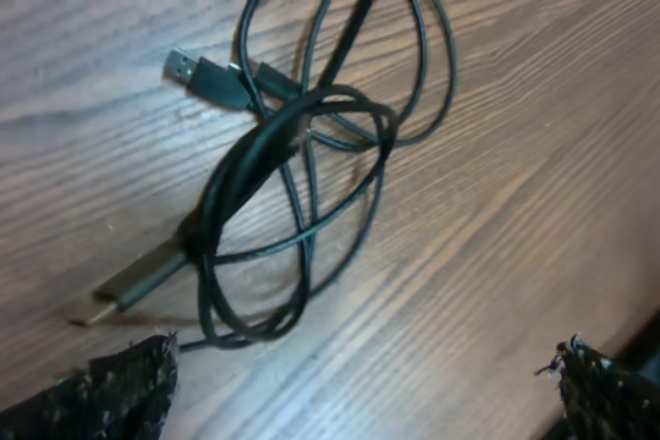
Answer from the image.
Up or down, and how much, to bring the fingers in line with the silver plug near 196,73 in the wrist camera picture (centimeters)?
Shift 5.1 centimetres up to line up.
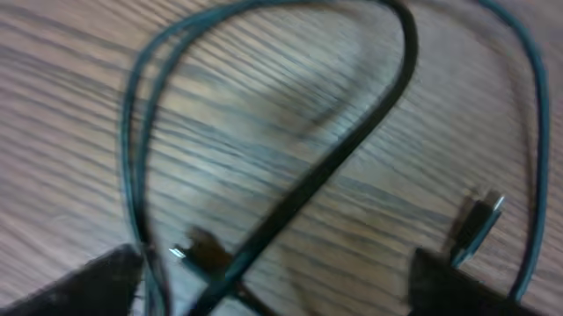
Up or down, and how much, to bring the fingers in line with the small plug near 198,262 in the wrist camera picture (centimeters)?
Shift 4.0 centimetres down to line up.
